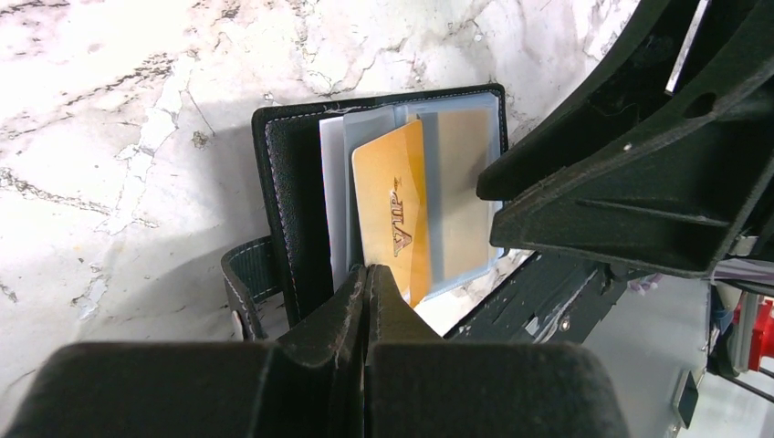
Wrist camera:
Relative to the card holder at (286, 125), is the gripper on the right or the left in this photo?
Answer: right
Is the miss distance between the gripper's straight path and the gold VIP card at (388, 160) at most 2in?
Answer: yes
